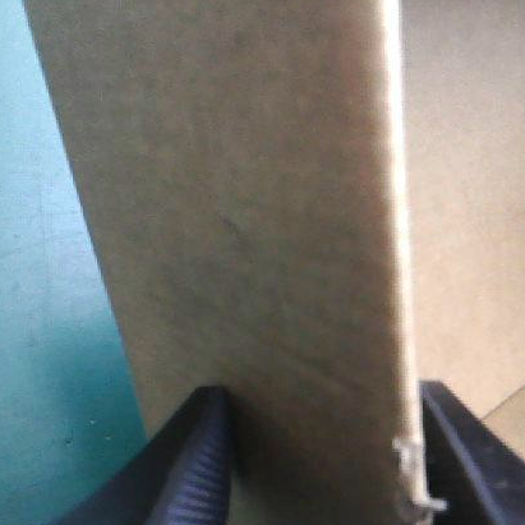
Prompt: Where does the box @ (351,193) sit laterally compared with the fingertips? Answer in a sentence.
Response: Measured sideways from the fingers, the position of the box is 0.1 inches right.

